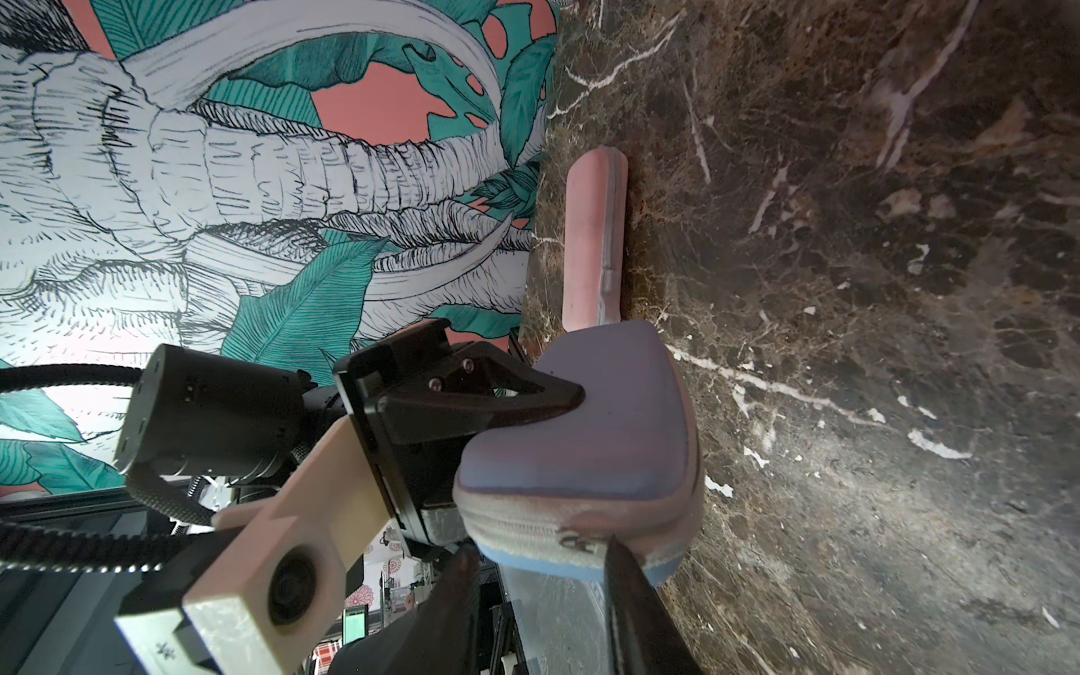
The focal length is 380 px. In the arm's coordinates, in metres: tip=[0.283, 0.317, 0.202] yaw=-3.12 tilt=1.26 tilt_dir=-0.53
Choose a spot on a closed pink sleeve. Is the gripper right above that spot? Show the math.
Closed pink sleeve: pixel (586, 234)
Where the gripper would land: (644, 543)
Error right in the picture ≈ -0.231 m
Error up in the picture ≈ 0.170 m
Picture right, in the arm's axes = (cos(yaw), sin(yaw)) = (cos(-3.12), sin(-3.12)) = (-1.000, -0.022)
Picture up, in the arm's axes = (-sin(yaw), cos(yaw)) = (0.022, -1.000)
Move = error right · picture right + error up · picture up = -0.231 · (-1.000, -0.022) + 0.170 · (0.022, -1.000) = (0.235, -0.165) m
New position = tip + move = (0.283, 0.317) + (0.235, -0.165) = (0.518, 0.152) m
Distance to move = √(0.235² + (-0.165)²) = 0.287 m
Lined up (within 0.02 m)? 0.287 ≥ 0.02, so no
